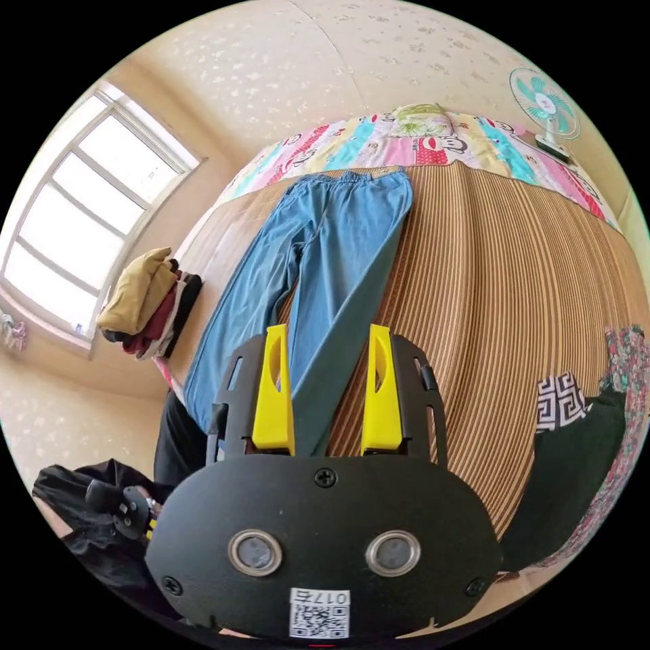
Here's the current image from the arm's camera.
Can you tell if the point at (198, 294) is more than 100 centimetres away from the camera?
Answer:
No.
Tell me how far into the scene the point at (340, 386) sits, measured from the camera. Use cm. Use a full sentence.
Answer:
The distance between the lens and the point at (340, 386) is 25 centimetres.
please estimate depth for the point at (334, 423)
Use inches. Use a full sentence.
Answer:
The camera is separated from the point at (334, 423) by 10 inches.
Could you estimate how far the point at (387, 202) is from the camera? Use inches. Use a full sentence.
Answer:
Relative to the camera, the point at (387, 202) sits at a depth of 12 inches.
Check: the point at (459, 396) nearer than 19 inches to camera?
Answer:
Yes.
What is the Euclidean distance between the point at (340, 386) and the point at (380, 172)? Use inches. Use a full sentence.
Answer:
The actual distance between the point at (340, 386) and the point at (380, 172) is close to 21 inches.
